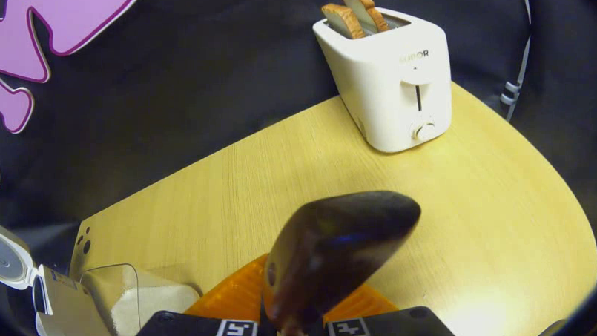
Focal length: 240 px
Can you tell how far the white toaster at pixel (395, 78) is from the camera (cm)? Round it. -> approx. 20cm
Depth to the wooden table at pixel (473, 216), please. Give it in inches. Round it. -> approx. 8in
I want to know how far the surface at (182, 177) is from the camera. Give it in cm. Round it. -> approx. 45cm
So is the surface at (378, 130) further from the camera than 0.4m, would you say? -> nope
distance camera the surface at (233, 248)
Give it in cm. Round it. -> approx. 31cm
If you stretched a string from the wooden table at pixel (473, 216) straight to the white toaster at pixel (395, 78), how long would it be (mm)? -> approx. 189mm
